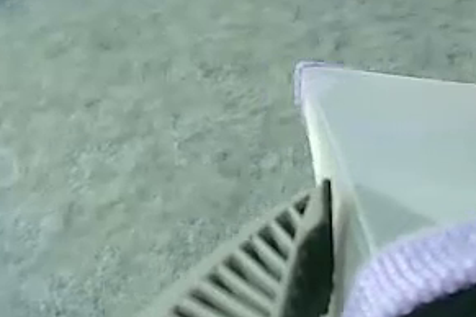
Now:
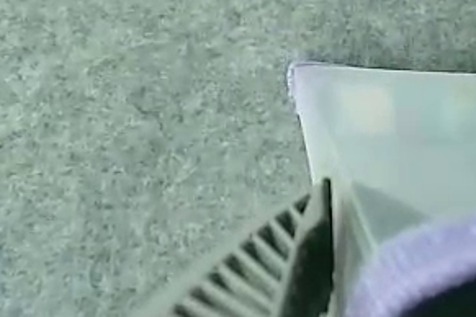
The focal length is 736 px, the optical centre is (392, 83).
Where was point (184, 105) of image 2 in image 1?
[261, 164]
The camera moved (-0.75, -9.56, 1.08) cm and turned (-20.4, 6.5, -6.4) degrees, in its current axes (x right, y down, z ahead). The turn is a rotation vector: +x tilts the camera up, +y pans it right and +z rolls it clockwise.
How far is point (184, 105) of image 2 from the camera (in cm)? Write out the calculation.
Match in image 1: (261, 164)
Lens distortion: small
Corrected for the turn = (261, 164) rotated by (20.4, -6.5, 6.4) degrees = (173, -125)
Parallax in y = -125 - 105 = -230 px
Pixels from centre = -125 - 83 = -208 px
Depth = (focal length * move down - pixels from centre * move ahead) / parallax = (736 * (-9.56) - (-208) * 1.08) / (-230) = (-7036.16 - (-224.64)) / (-230) = -6811.52 / (-230) = 29.6 cm
